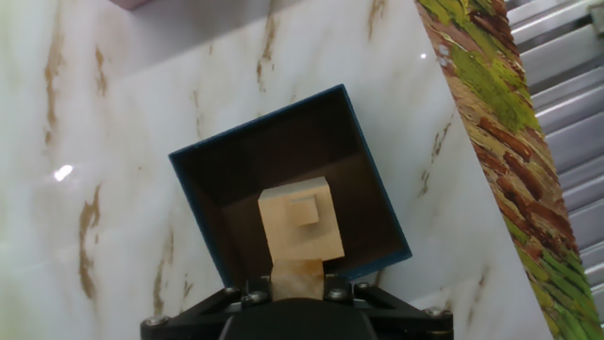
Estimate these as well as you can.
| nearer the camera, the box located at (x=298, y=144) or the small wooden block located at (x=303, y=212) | The small wooden block. |
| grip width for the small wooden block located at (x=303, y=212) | 0.022 meters. |
